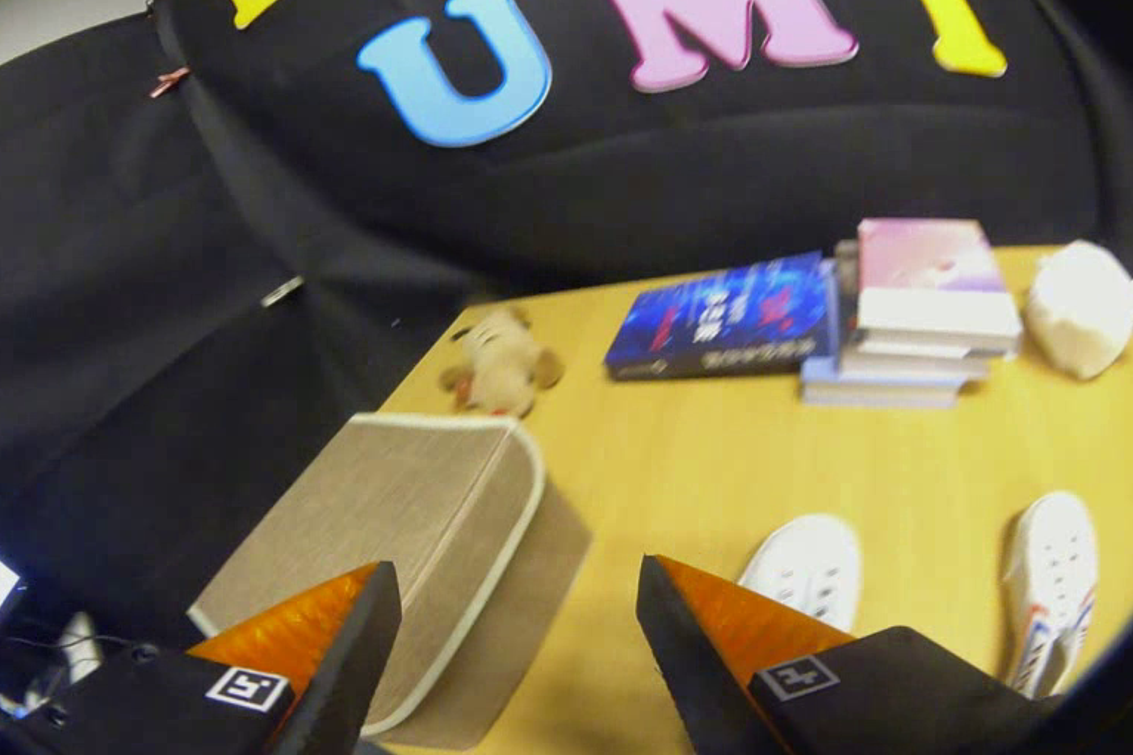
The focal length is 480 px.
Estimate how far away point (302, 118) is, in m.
0.832
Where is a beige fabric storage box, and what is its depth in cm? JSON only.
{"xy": [421, 495], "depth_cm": 31.1}
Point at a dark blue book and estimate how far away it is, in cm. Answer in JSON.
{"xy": [736, 321], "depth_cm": 49.6}
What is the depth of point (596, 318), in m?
0.771
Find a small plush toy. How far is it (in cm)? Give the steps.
Pixel: (513, 365)
Opposite edges: (456, 399), (534, 340)
Size in pixels = √((534 - 456)² + (399 - 340)²) = 98 px
Actual size ≈ 14.1 cm
Distance from the camera = focal length × actual size / size in pixels = 480 × 14.1 / 98 = 69.1 cm
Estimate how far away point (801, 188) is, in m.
0.599
